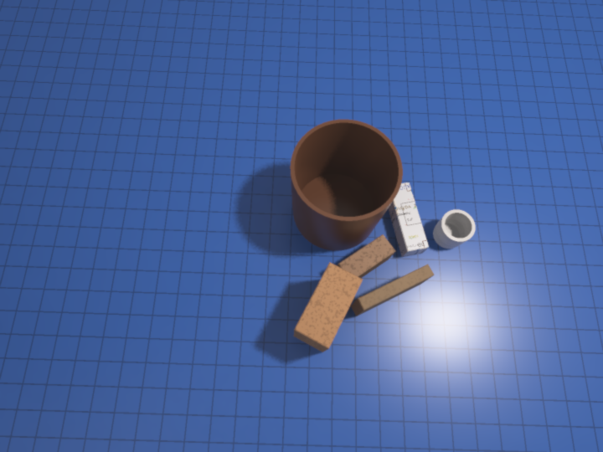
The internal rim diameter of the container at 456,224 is 0.026 meters.
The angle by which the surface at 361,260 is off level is 0 deg.
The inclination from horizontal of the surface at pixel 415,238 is 0 deg.
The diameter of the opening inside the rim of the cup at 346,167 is 0.085 meters.
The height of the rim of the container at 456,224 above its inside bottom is 0.028 meters.
